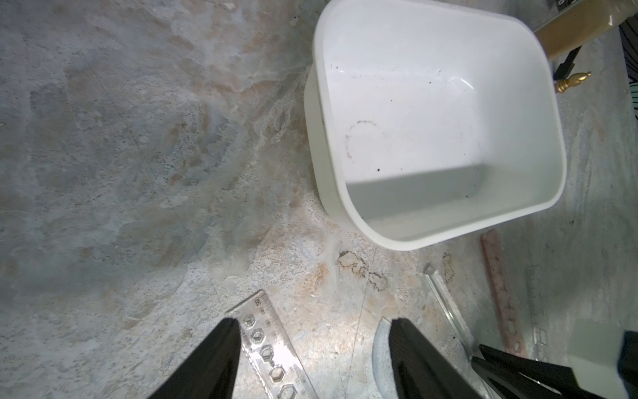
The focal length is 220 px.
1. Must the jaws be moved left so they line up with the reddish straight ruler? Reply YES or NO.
NO
